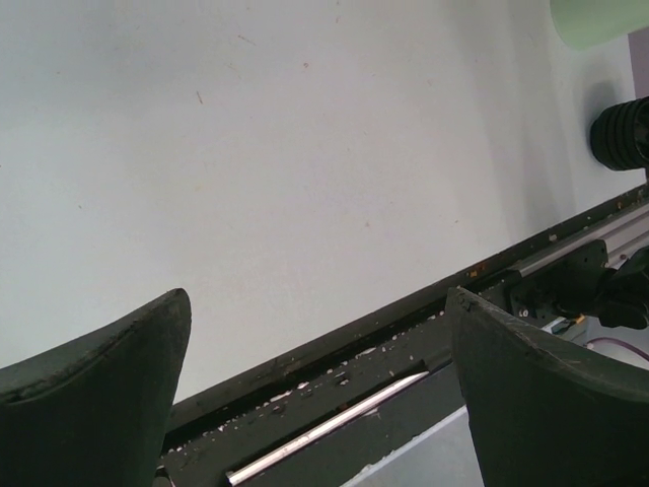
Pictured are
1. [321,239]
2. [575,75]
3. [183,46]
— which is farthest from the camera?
[575,75]

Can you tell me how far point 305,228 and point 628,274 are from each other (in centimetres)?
34.8

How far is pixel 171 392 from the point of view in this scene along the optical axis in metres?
0.130

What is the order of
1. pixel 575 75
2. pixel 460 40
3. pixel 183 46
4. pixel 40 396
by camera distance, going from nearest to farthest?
1. pixel 40 396
2. pixel 183 46
3. pixel 460 40
4. pixel 575 75

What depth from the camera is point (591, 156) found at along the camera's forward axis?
1.978 ft

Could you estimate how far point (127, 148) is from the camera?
0.337 meters

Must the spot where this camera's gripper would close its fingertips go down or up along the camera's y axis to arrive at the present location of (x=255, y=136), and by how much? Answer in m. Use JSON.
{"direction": "up", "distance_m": 0.112}

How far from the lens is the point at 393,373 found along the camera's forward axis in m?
0.461

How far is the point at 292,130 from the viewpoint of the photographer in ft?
1.308

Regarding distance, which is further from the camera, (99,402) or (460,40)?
(460,40)

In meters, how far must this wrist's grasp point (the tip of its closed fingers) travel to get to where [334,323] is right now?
0.286

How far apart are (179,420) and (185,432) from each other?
0.012 meters

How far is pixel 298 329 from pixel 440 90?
296 mm

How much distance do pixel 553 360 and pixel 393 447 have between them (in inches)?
16.79

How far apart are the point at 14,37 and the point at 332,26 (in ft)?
0.843

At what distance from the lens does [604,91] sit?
0.609 m

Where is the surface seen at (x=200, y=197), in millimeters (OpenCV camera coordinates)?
(-104, -38, 364)

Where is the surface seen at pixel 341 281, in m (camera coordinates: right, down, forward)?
(0.017, 0.037, 0.430)

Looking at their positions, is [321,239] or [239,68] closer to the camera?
[239,68]

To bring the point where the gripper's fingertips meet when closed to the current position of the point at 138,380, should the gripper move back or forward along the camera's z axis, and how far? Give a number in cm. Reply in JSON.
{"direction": "back", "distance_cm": 4.3}

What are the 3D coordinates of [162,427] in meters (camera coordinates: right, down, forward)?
(-0.046, 0.053, 0.124)

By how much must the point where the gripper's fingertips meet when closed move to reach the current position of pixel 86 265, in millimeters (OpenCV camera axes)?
(-178, -2, 178)

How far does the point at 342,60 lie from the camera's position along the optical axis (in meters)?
0.419

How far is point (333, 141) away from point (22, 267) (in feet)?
0.903

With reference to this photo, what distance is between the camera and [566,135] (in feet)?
1.887

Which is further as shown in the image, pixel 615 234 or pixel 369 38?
pixel 615 234

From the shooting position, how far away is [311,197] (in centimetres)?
41.1
